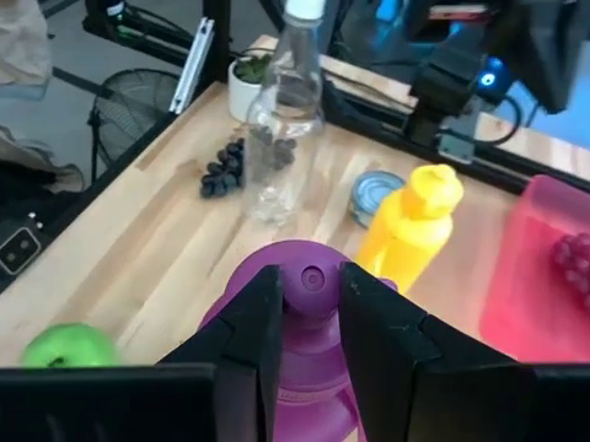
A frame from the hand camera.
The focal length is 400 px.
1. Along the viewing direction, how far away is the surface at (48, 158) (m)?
Looks like 0.789 m.
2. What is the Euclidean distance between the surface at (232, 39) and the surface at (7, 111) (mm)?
1687 mm
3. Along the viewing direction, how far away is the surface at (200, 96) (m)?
0.670 m or so.
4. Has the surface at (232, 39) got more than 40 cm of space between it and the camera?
Yep
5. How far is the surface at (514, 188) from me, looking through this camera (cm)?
It's roughly 62.6 cm from the lens.
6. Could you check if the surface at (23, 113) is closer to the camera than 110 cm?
Nope
